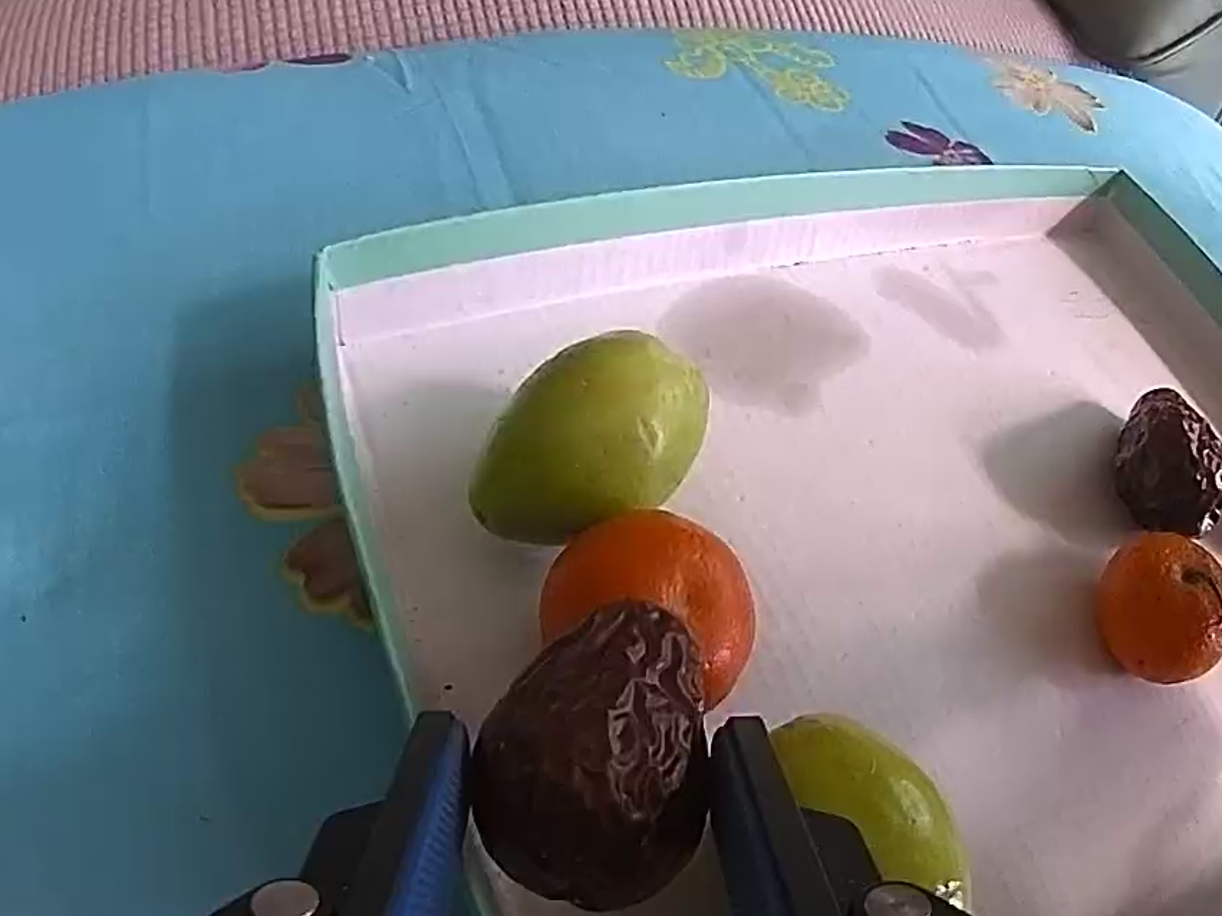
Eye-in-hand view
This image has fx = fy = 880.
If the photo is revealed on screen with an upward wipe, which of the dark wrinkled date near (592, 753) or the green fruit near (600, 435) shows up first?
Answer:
The dark wrinkled date.
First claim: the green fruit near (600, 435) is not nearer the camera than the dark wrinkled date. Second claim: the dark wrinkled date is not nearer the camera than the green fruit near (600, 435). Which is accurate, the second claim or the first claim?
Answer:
The first claim.
